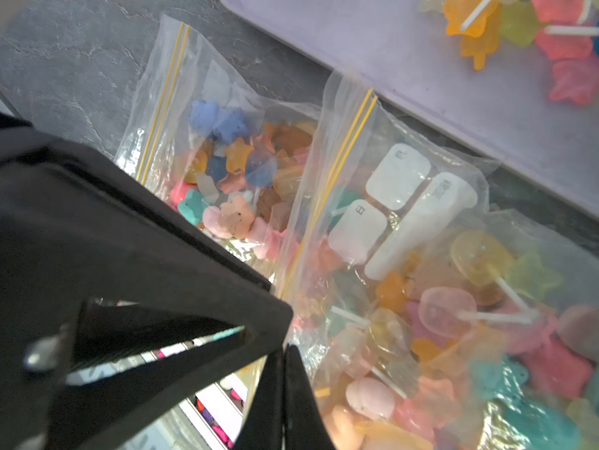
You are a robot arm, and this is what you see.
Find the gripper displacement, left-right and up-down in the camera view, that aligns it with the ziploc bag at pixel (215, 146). 44 millimetres to the left and 54 millimetres up
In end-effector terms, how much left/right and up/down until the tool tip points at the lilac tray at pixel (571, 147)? 133 millimetres to the right and 64 millimetres up
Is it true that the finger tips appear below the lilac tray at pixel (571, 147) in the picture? yes
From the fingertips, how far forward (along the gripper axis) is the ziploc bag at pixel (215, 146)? 108 millimetres
